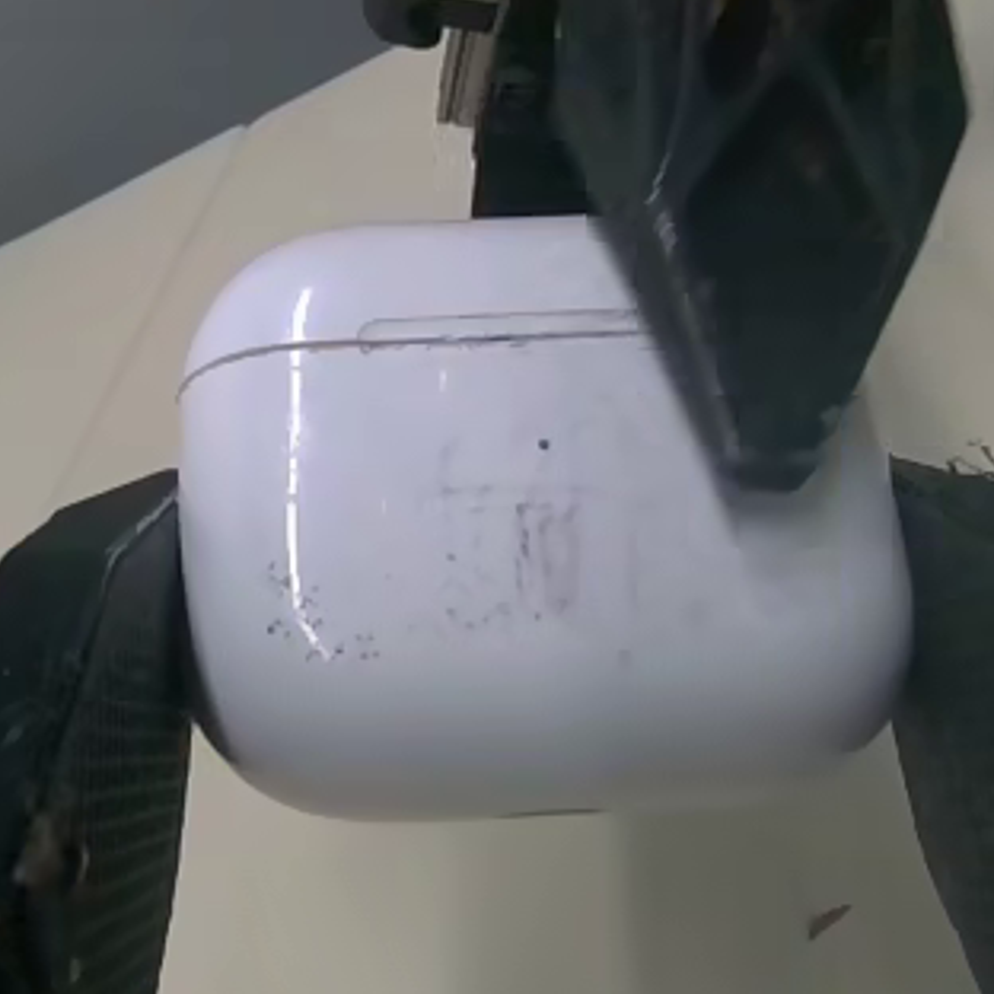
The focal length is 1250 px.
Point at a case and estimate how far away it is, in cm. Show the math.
Pixel: (527, 524)
Endpoints: (183, 536), (893, 495)
Span in the image = √((893 − 183)² + (536 − 495)²) = 711 px
Real span ≈ 4.8 cm
Depth = focal length × real span / span in the image = 1250 × 4.8 / 711 = 8.4 cm
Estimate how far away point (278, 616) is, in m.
0.080
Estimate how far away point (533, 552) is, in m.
0.080
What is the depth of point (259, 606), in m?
0.080
